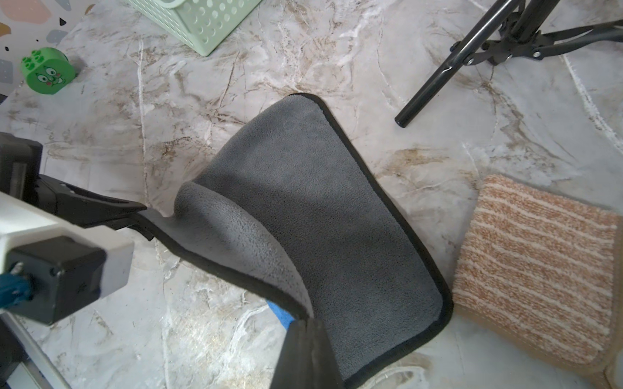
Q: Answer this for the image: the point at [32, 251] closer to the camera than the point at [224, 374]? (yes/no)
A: yes
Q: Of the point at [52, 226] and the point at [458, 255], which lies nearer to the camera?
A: point at [52, 226]
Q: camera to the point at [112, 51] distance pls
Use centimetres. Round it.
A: 39
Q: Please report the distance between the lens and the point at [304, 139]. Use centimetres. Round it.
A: 30
